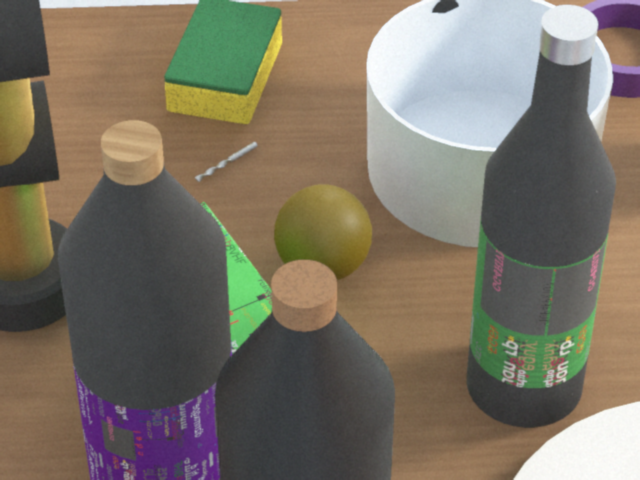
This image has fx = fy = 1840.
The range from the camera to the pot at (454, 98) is 138.9 centimeters.
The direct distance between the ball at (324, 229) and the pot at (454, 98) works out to 22.3 centimeters.
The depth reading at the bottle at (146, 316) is 93.3 centimeters.
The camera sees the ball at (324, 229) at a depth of 121.5 centimeters.
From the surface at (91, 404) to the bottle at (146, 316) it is 9.6 centimeters.
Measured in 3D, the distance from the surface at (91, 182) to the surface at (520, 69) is 32.9 centimeters.
